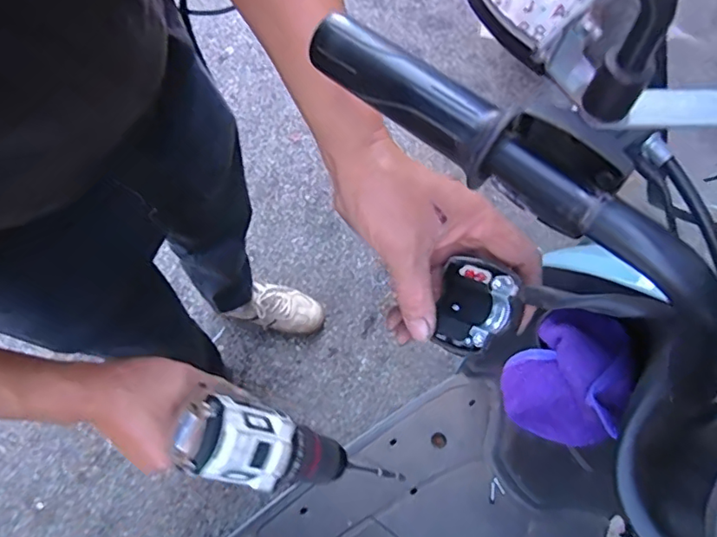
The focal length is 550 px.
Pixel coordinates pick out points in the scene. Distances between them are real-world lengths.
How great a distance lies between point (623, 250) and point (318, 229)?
1157mm

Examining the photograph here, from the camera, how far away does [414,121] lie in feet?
0.90

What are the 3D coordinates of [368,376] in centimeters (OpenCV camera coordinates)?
(2.2, 24.6, 125.7)

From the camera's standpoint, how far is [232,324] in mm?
1291

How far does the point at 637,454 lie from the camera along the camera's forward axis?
13.86 inches

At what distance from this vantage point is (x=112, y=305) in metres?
0.66

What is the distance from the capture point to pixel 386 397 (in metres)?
1.24

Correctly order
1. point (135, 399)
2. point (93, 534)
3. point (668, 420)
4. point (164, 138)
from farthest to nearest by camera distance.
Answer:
1. point (93, 534)
2. point (164, 138)
3. point (135, 399)
4. point (668, 420)

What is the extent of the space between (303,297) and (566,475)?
66.5cm

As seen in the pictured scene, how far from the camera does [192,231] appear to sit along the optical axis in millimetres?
832

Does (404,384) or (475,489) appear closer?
(475,489)

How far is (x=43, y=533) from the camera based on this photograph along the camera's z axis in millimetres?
1143

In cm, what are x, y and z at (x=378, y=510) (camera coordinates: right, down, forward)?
(3.1, 37.4, 85.1)

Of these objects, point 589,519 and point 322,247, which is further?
point 322,247

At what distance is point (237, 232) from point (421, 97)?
0.69 meters

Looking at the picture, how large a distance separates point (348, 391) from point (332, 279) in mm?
271

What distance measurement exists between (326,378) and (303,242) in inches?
13.43

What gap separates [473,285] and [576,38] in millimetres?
159

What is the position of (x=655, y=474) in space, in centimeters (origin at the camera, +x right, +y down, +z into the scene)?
(18.3, 12.7, 34.0)

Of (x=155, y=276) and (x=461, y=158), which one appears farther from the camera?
(x=155, y=276)

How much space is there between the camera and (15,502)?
1.16 meters

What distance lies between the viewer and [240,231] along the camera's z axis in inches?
36.38

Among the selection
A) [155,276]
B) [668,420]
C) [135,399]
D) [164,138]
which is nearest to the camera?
[668,420]
